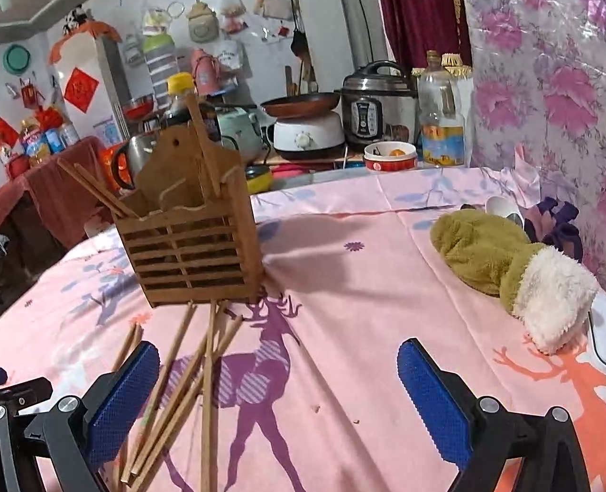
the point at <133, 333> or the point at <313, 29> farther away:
The point at <313, 29>.
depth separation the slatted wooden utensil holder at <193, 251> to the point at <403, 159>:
0.277 m.
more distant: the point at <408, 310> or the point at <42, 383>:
The point at <408, 310>.
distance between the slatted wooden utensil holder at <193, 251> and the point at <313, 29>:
2.157 m.
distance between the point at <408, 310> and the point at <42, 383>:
0.319 m.
